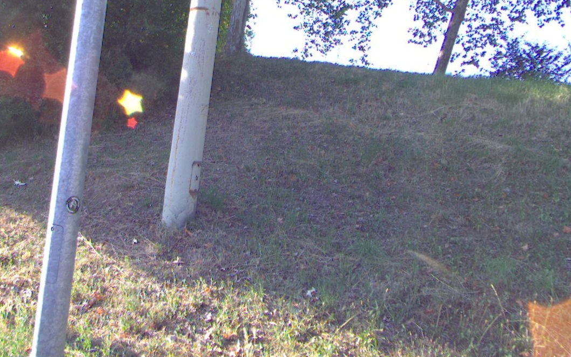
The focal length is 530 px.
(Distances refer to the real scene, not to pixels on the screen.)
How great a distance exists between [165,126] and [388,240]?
514 cm

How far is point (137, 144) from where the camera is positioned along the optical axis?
807cm

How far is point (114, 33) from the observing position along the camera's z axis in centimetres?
940

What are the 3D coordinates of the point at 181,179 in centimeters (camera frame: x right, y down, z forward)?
(-110, 1, 552)

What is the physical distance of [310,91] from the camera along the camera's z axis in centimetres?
1154

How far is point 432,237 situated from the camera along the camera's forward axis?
5.84m

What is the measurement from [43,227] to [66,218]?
0.28 metres

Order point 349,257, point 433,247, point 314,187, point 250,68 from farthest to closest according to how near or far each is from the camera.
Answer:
1. point 250,68
2. point 314,187
3. point 433,247
4. point 349,257

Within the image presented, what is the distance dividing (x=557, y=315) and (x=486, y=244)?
4.61 ft

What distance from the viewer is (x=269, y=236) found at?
18.1 feet

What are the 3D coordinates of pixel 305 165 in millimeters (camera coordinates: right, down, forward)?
(260, -177, 7556)

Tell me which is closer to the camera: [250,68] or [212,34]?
[212,34]

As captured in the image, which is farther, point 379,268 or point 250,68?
point 250,68

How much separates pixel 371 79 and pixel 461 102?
2243mm

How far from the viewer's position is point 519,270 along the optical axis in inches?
201

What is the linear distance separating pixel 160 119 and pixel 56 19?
2.54 m

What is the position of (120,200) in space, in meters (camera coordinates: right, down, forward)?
(-1.97, 0.25, 6.18)

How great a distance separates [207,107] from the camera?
5.60 metres

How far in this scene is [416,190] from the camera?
7109 mm

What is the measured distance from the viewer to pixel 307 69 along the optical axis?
13.0 metres

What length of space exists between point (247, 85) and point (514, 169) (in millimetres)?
6066

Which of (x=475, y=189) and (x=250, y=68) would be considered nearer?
(x=475, y=189)

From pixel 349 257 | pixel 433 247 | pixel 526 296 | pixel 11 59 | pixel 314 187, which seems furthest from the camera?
pixel 11 59
